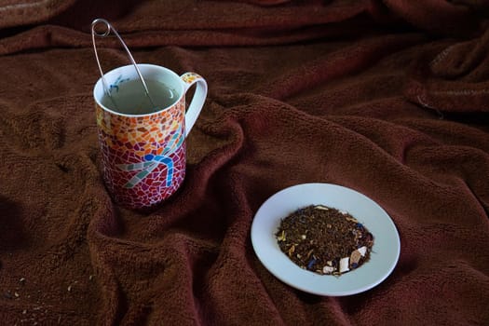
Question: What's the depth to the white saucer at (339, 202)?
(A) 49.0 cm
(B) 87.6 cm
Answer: (B)

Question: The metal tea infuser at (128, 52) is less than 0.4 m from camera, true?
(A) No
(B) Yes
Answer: (A)

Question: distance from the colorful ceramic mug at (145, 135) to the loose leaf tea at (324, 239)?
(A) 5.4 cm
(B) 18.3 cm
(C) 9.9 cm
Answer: (B)

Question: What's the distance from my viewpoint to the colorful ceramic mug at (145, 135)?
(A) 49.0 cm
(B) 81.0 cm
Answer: (B)

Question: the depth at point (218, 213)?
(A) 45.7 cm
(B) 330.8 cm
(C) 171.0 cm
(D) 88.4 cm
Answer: (D)

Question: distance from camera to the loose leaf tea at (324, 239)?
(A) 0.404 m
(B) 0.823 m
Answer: (B)

